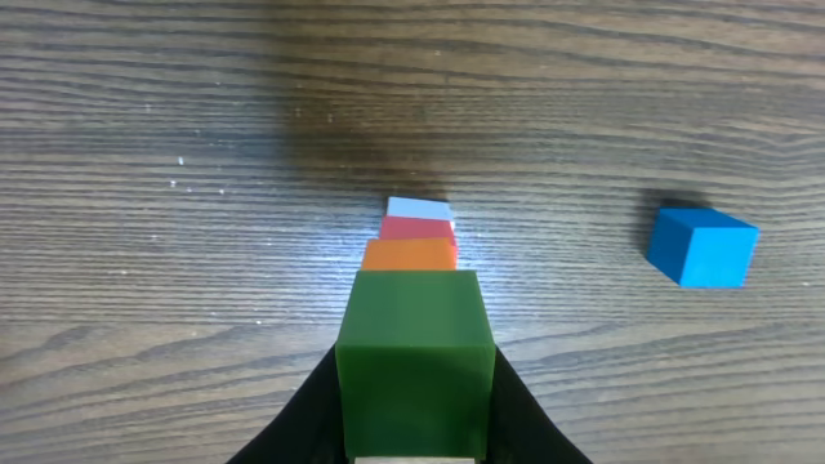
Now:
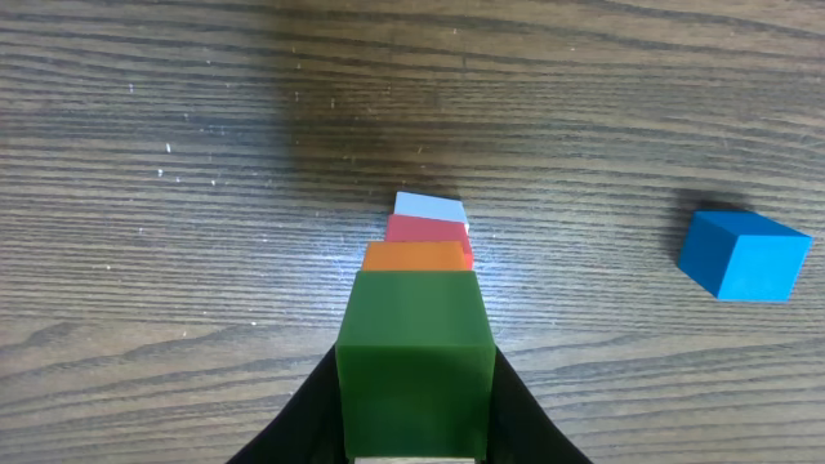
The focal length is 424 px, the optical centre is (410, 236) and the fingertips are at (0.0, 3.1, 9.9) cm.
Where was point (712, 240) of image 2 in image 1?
[675, 235]
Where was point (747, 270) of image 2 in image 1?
[705, 261]
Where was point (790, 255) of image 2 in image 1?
[741, 246]
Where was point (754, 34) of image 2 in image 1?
[700, 51]
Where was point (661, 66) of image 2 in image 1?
[622, 80]
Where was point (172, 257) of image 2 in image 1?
[183, 261]
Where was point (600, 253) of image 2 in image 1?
[575, 249]
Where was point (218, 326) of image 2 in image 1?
[225, 326]
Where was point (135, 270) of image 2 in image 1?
[149, 274]
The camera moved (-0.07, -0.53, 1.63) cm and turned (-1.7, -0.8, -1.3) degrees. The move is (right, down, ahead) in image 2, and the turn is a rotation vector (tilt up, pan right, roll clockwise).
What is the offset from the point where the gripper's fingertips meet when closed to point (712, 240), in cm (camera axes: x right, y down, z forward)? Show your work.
Same point in image 1: (675, 235)
Lens distortion: small
With the camera's turn undone = (675, 235) rotated by (1.7, 0.8, 1.3) degrees = (683, 228)
Disparity in x = 683 − 712 = -29 px
Pixels from centre = 683 − 410 = 273 px
Depth = (focal length × move right − pixels from centre × move ahead) ÷ disparity = (424 × (-0.07) − 273 × 1.63) ÷ (-29) = (-29.68 − 444.99) ÷ (-29) = -474.67 ÷ (-29) = 16.4 cm
Right of the camera = (x − centre x) × depth ÷ focal length = (712 − 410) × 16.4 ÷ 424 = 11.7 cm
Down from the camera = (y − centre y) × depth ÷ focal length = (240 − 236) × 16.4 ÷ 424 = 0.2 cm
Offset = (right, down, depth) − fingertips = (11.7, 0.2, 16.4) − (0.0, 3.1, 9.9) = (11.7, -2.9, 6.5) cm
If I closed now, would that point be between the fingertips? no
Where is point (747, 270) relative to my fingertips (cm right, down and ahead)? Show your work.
Same point in image 1: (705, 261)
Lens distortion: small
With the camera's turn undone = (705, 261) rotated by (1.7, 0.8, 1.3) degrees = (713, 255)
Disparity in x = 713 − 747 = -34 px
Pixels from centre = 713 − 410 = 303 px
Depth = (focal length × move right − pixels from centre × move ahead) ÷ disparity = (424 × (-0.07) − 303 × 1.63) ÷ (-34) = (-29.68 − 493.89) ÷ (-34) = -523.57 ÷ (-34) = 15.4 cm
Right of the camera ≈ 12.4 cm
Down from the camera ≈ 1.2 cm
Offset = (right, down, depth) − fingertips = (12.4, 1.2, 15.4) − (0.0, 3.1, 9.9) = (12.4, -1.9, 5.5) cm
If I closed now, would that point be between the fingertips? no
